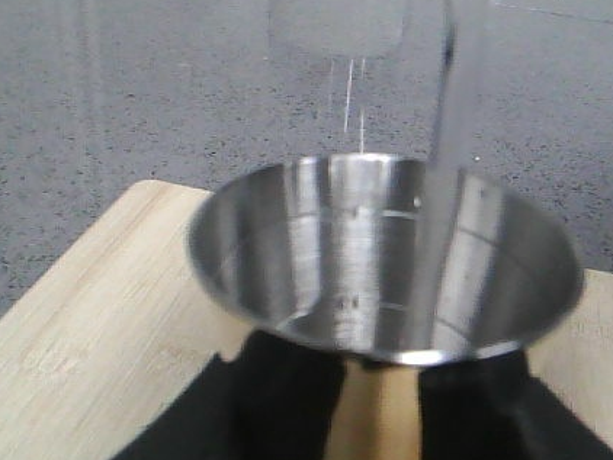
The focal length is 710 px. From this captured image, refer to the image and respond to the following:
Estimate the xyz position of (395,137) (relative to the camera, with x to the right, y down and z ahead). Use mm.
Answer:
(55, -57, 436)

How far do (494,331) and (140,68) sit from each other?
1.430 feet

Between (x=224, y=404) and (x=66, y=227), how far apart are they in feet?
0.879

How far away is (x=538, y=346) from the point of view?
7.6cm

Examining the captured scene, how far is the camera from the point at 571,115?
0.489m

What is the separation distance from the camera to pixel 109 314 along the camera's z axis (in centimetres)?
26.8

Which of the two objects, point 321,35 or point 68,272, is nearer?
point 68,272

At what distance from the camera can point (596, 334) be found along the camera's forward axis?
274mm

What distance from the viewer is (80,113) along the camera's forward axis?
1.406ft

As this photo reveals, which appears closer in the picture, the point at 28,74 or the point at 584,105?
the point at 28,74

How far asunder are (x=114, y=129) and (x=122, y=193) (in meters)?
0.069

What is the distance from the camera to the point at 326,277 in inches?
4.35

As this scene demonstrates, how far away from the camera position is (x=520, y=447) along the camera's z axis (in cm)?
8.0

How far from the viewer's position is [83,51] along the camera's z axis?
50.7cm

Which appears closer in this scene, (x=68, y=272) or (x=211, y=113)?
(x=68, y=272)

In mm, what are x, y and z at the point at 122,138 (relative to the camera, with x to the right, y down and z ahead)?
(-102, -51, 408)

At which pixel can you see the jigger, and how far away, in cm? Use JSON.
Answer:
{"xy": [388, 263], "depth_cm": 10.9}

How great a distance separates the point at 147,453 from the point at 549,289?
5.0 centimetres
